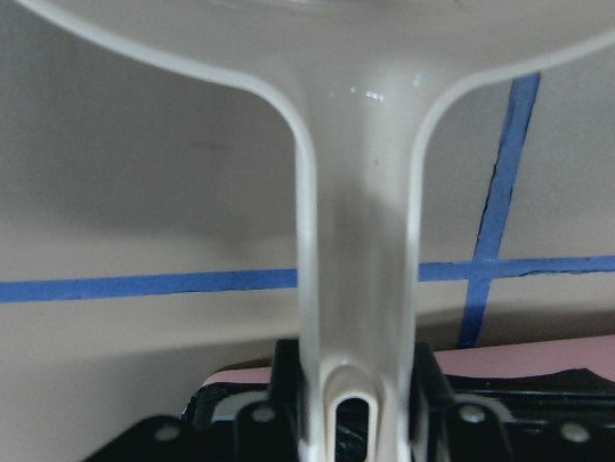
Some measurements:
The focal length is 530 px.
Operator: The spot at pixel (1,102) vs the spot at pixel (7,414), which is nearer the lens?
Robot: the spot at pixel (1,102)
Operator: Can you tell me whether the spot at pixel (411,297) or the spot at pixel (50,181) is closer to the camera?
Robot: the spot at pixel (411,297)
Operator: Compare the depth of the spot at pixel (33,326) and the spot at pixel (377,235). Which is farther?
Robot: the spot at pixel (33,326)
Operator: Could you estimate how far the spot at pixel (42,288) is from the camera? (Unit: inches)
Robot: ~8.0 in
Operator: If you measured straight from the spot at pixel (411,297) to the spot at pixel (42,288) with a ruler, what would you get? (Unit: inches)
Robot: ~5.6 in
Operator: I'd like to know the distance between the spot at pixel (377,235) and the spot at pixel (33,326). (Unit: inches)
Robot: ~5.8 in
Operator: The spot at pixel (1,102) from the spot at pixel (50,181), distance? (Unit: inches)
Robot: ~1.2 in
